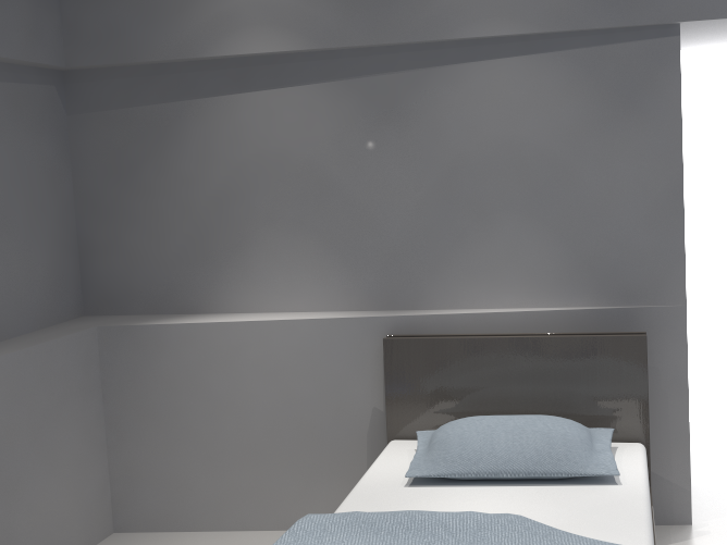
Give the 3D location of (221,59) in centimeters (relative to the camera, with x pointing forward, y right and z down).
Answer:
(414, -60, -91)

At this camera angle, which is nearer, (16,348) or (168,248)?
(16,348)

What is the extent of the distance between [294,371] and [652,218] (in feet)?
5.19

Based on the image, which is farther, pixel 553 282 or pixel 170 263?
pixel 170 263

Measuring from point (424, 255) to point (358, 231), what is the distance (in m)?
0.30

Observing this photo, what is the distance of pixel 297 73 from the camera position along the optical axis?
406 centimetres

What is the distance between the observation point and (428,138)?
395 cm

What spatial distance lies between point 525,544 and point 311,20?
2.29m

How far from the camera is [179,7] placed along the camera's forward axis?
405cm

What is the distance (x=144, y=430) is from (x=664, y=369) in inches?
85.6

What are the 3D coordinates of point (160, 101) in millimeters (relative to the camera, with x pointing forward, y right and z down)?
(4233, -880, -743)

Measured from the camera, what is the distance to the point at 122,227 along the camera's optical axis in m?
4.35

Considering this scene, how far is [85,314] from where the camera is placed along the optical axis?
14.6ft

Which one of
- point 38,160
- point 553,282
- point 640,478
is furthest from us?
point 38,160

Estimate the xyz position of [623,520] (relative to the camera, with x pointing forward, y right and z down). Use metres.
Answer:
(2.86, 0.78, 0.74)

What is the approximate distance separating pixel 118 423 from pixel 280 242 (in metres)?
1.03

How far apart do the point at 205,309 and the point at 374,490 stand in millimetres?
1382

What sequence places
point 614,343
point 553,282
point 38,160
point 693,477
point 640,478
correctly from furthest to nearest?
1. point 693,477
2. point 38,160
3. point 553,282
4. point 614,343
5. point 640,478

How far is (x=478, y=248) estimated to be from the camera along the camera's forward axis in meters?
3.95

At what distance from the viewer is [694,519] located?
12.9 ft

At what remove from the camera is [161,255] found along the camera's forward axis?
432cm

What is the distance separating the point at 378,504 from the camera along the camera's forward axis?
10.3 feet

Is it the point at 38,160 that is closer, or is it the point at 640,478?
the point at 640,478
